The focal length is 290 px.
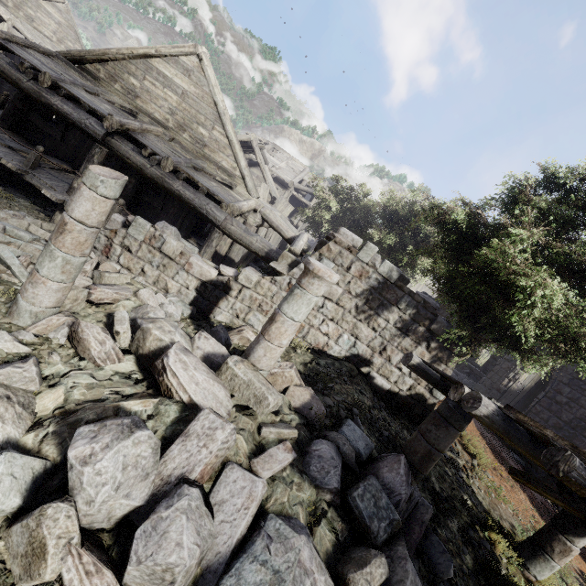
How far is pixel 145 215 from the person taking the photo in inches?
441

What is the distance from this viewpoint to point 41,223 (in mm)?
7176

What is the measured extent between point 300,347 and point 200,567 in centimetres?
500

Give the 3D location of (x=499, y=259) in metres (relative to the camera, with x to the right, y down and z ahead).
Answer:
(3.93, -0.64, 5.58)

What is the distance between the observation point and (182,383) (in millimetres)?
3904

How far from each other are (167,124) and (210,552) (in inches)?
491

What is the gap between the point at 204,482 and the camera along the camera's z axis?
3.19m

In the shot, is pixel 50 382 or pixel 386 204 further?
pixel 386 204

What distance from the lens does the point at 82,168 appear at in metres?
8.66

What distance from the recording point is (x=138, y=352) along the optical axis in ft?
15.6

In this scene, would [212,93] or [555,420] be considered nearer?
[212,93]

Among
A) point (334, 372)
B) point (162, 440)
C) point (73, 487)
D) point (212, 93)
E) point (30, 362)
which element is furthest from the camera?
point (212, 93)

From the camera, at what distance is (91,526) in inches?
103

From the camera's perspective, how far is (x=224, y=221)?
29.6 feet

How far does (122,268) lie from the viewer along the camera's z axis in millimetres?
7105

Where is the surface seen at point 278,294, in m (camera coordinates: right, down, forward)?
(-0.36, 0.03, 7.33)

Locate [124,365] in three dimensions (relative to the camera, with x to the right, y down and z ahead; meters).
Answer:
(-2.61, 1.13, 4.54)

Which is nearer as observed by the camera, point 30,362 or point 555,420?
point 30,362

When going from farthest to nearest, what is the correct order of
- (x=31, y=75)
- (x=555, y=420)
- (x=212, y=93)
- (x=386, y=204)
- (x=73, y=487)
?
(x=386, y=204), (x=555, y=420), (x=212, y=93), (x=31, y=75), (x=73, y=487)

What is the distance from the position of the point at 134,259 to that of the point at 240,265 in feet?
21.6

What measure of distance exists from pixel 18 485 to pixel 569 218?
10545 millimetres

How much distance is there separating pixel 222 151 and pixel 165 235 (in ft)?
18.2

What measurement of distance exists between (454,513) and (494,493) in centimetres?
288
